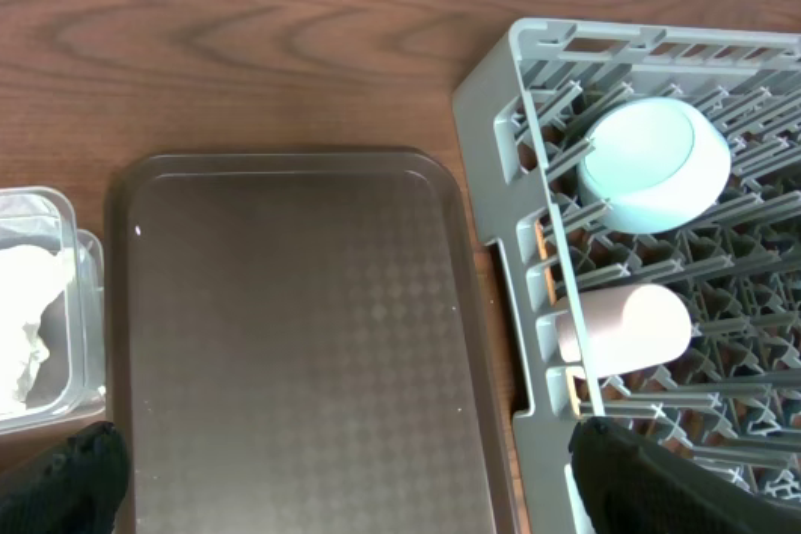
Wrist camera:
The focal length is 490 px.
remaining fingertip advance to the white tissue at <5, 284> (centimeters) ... 22
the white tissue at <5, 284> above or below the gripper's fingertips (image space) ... above
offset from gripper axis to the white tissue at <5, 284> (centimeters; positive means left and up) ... (23, -8)
